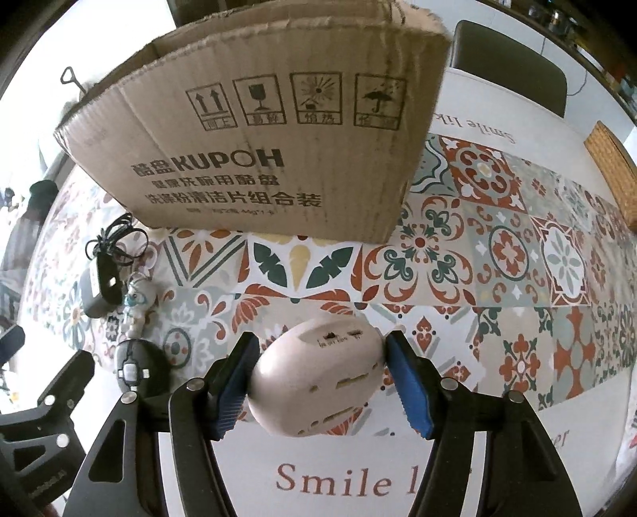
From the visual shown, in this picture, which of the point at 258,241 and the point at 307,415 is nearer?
the point at 307,415

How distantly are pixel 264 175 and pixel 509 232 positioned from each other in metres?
0.22

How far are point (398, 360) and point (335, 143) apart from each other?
94 millimetres

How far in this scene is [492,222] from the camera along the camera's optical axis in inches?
7.29

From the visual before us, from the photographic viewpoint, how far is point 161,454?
12.9 cm

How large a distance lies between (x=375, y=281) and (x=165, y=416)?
0.15m

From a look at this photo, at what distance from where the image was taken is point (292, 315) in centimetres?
16.8

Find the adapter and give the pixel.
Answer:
[102, 282]

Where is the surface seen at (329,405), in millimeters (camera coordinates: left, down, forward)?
(-3, 56, 95)

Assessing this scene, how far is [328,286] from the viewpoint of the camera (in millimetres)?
174

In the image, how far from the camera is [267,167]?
0.11 m

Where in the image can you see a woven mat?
[613, 171]

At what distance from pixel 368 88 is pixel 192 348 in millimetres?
192

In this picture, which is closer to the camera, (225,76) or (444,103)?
(225,76)

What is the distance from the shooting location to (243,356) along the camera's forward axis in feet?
0.30

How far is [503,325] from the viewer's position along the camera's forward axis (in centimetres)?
15.3

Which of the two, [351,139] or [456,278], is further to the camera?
[456,278]

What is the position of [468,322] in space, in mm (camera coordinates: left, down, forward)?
(-108, 36, 157)

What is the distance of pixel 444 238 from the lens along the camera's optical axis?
182 mm
